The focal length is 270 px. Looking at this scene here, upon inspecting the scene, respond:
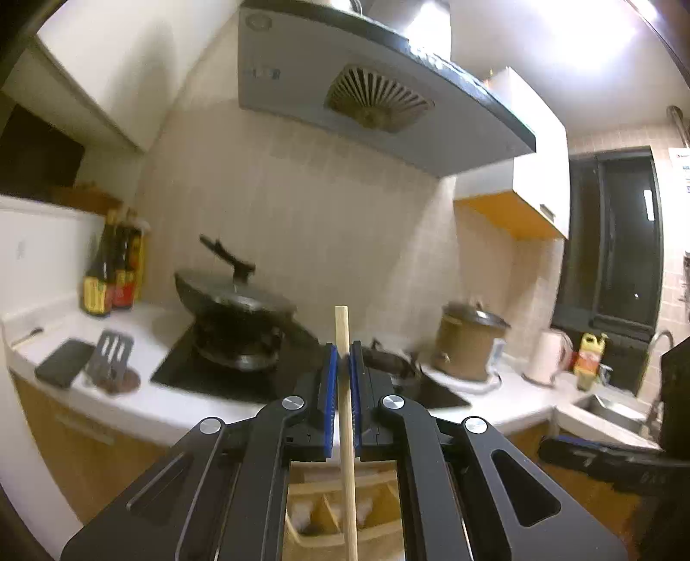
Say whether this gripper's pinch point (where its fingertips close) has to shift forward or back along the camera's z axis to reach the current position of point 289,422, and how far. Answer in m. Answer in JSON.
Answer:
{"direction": "back", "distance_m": 0.058}

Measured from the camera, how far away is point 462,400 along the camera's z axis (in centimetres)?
61.0

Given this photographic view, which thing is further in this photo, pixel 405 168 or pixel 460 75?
pixel 405 168

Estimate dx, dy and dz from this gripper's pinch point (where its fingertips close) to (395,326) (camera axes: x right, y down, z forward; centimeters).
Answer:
(20.8, 12.9, 93.2)

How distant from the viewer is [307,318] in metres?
0.940

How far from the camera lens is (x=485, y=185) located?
90.6 centimetres

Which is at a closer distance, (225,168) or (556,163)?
(225,168)

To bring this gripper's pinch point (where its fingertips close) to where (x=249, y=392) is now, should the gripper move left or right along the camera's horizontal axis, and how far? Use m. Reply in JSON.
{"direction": "left", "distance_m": 0.175}

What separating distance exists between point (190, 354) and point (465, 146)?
100.0 cm

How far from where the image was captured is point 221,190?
783 millimetres

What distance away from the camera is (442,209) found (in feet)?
3.508

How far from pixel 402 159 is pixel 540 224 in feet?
2.260

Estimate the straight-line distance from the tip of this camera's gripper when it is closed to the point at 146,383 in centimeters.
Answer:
40.8

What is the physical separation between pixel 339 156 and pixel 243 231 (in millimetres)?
440

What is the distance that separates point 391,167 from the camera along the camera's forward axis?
3.180ft

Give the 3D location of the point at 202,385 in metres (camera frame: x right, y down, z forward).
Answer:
(-0.254, 0.176, 0.400)

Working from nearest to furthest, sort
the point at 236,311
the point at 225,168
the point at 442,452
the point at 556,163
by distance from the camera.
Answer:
the point at 442,452 → the point at 236,311 → the point at 225,168 → the point at 556,163

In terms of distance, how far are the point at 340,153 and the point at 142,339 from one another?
86.9 cm

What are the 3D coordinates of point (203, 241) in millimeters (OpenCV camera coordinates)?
(-290, -93, 484)

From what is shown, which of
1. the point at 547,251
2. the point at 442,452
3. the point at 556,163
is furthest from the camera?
the point at 547,251

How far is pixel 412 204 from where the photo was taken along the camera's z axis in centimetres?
101.8

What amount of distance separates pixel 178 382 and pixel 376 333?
0.784 metres

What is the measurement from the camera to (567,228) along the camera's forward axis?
933 millimetres

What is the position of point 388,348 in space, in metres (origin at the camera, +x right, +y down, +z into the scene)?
(0.182, 0.255, 1.067)

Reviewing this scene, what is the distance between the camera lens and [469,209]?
3.679 ft

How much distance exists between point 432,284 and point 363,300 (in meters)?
0.324

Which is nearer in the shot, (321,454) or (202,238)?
(321,454)
